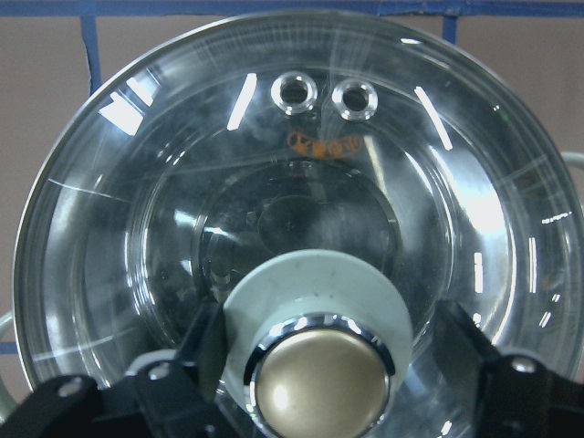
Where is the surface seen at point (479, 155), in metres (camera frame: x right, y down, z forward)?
(0.064, -0.022, 0.152)

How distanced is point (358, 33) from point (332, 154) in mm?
43

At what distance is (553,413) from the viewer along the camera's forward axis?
0.096 metres

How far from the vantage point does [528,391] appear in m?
0.095

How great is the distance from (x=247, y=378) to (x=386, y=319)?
4.6cm

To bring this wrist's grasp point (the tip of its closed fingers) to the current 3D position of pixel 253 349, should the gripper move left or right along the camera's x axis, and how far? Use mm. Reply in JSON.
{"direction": "left", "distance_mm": 25}

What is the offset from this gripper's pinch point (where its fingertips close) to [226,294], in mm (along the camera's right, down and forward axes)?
(-39, -9, 3)

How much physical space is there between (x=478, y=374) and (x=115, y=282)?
136mm

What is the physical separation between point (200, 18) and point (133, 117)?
15.5 cm

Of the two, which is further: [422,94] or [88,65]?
[88,65]

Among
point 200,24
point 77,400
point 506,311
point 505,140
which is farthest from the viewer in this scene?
point 200,24

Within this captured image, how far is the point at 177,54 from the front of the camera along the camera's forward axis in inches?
6.11

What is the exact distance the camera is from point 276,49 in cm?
14.2

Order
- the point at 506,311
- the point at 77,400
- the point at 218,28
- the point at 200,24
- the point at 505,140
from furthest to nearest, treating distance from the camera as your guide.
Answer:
the point at 200,24 > the point at 506,311 > the point at 505,140 > the point at 218,28 > the point at 77,400

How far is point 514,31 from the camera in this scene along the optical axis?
0.295 metres

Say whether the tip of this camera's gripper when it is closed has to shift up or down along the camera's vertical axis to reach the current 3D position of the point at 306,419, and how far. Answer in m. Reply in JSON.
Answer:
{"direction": "down", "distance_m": 0.018}

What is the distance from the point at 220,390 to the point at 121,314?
50 mm

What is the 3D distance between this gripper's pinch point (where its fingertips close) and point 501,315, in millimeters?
81

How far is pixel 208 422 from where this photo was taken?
0.079 m

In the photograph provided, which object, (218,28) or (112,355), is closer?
(218,28)

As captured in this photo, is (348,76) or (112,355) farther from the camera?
(112,355)

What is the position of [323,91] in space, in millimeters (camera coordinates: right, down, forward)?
(8, -43, 145)

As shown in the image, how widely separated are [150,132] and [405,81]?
0.301ft

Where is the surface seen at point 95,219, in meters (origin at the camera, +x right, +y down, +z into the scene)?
(-0.085, 0.001, 0.178)

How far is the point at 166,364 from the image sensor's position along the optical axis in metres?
0.104

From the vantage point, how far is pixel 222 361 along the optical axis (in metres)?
0.130

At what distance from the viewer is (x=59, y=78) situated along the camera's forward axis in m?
0.288
